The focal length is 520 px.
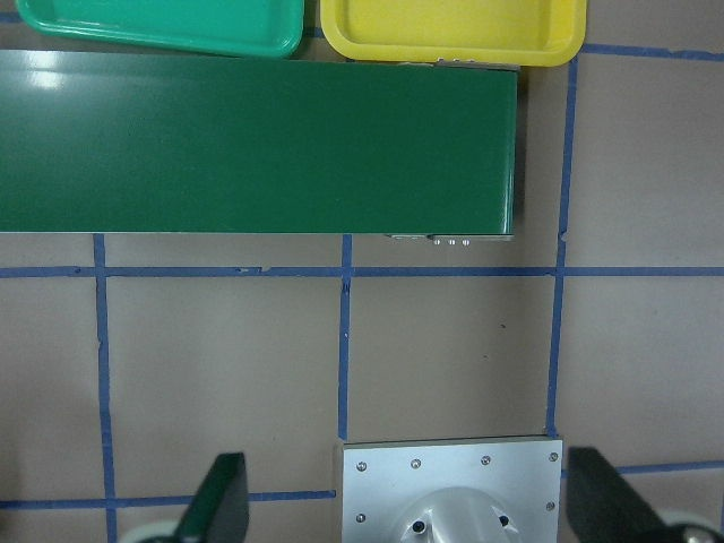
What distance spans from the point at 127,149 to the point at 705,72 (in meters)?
0.603

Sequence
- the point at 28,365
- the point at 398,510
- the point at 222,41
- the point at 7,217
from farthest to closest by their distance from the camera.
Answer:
1. the point at 398,510
2. the point at 28,365
3. the point at 222,41
4. the point at 7,217

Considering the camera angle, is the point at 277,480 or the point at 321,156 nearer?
the point at 321,156

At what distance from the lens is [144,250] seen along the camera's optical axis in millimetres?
522

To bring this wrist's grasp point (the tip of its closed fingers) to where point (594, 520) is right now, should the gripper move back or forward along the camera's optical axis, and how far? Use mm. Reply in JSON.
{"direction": "back", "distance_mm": 32}

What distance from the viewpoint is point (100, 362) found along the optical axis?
0.531 meters

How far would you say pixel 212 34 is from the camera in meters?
0.504

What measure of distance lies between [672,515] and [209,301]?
0.613 m

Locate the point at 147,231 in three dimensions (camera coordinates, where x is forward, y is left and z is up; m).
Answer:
(0.452, 0.191, 0.032)

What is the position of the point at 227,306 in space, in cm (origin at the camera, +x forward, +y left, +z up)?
(53.9, 14.5, -3.9)

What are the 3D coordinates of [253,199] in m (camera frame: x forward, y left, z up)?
(0.461, 0.101, 0.060)

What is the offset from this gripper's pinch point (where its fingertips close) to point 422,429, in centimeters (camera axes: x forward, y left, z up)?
(42.6, -4.9, -12.0)

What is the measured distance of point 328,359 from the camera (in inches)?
22.06

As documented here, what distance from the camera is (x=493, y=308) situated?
57.7 cm

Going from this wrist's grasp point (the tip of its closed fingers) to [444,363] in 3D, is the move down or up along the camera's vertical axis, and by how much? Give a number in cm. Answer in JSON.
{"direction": "down", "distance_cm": 4.6}

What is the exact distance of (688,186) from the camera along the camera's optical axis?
0.589m

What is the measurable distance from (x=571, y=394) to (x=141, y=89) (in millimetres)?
544

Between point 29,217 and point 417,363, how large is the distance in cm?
39.4

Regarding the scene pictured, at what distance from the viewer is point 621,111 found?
0.567m

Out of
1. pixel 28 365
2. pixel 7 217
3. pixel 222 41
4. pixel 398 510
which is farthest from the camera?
pixel 398 510

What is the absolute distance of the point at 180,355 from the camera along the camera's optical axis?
540 mm

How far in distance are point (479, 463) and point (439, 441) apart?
0.170 feet

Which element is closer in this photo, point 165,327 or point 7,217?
point 7,217

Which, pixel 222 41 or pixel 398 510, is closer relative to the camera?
pixel 222 41

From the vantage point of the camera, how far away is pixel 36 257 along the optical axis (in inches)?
20.07

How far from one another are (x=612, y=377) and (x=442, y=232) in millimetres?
295

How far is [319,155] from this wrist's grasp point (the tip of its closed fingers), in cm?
34.9
